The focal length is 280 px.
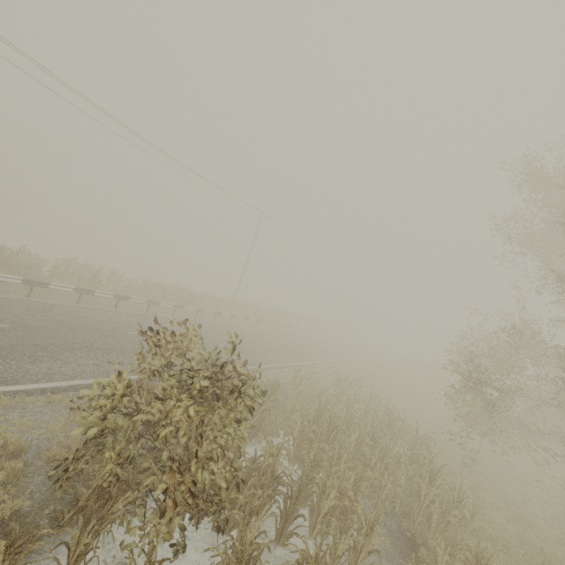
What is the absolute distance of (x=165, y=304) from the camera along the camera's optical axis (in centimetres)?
1856

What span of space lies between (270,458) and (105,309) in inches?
506

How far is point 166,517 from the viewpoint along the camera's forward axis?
4.39 meters

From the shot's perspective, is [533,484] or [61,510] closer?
[61,510]

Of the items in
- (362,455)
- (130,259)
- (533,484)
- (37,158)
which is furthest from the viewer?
(37,158)

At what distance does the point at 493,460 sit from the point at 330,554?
15.1m

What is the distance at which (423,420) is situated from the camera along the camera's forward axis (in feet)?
55.9

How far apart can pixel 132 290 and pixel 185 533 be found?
17.7 metres

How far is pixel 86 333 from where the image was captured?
1104 cm

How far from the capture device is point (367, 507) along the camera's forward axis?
8.30 metres

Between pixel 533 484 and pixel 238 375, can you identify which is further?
pixel 533 484

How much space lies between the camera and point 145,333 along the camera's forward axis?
15.9 feet

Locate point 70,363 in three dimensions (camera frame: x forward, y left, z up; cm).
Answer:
(866, 651, -248)

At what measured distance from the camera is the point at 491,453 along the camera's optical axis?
16656mm

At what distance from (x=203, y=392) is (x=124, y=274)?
31.8 m

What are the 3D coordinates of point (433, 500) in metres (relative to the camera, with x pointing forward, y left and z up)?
(7.66, -4.10, -5.92)

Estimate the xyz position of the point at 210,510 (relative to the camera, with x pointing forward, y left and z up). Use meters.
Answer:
(4.95, 1.26, -4.00)

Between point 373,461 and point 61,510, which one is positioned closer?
point 61,510

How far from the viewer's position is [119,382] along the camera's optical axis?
4.80m

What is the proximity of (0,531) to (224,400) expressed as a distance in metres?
3.64

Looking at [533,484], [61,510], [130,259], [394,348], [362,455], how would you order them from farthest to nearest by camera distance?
[394,348] → [130,259] → [533,484] → [362,455] → [61,510]

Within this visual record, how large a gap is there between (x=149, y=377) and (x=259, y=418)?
5.21 meters
